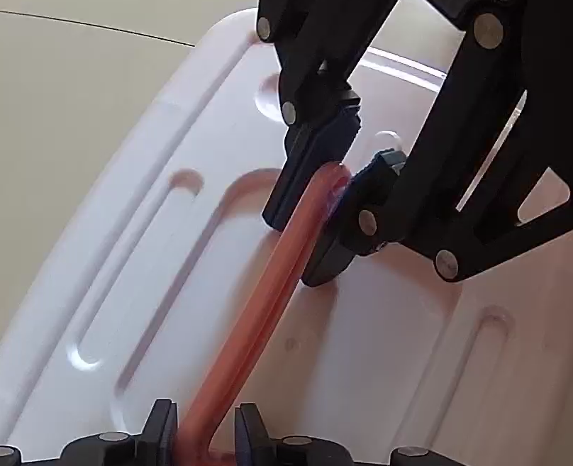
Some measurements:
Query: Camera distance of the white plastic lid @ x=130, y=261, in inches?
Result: Somewhere near 7.1 in.
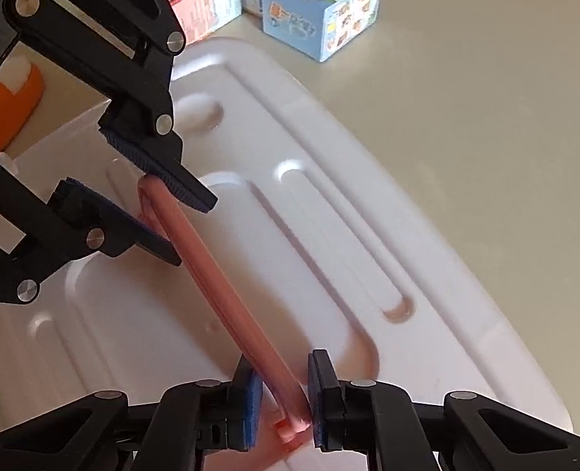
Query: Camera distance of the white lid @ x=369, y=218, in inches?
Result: Somewhere near 7.7 in.
